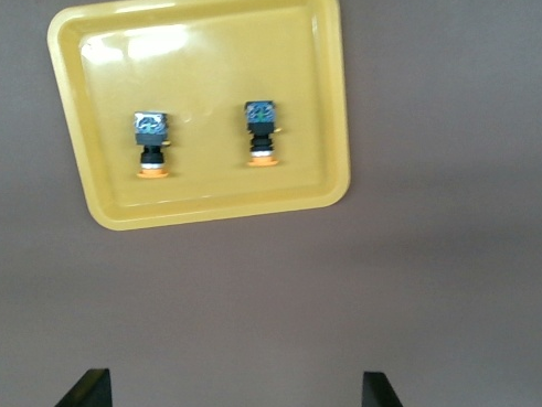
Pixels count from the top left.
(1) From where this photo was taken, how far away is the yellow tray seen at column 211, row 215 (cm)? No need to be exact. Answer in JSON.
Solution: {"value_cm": 56}
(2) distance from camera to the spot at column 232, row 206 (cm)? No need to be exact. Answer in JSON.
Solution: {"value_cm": 56}
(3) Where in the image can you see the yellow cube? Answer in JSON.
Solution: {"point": null}
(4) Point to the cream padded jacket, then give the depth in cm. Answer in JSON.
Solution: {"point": null, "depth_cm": null}
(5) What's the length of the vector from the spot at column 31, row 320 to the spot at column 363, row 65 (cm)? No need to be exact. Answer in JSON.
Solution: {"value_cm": 58}
